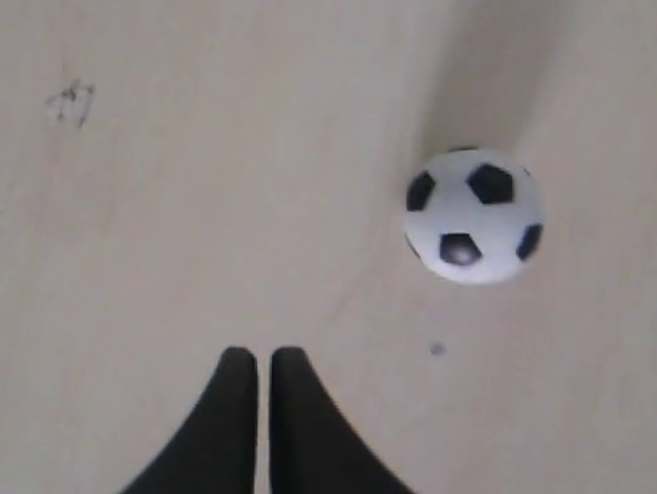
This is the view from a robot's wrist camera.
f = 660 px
* **lateral correction for the soccer ball:** right
* **EE-frame vertical error the soccer ball:** 1.8cm up
* **the soccer ball depth estimate:** 15.9cm
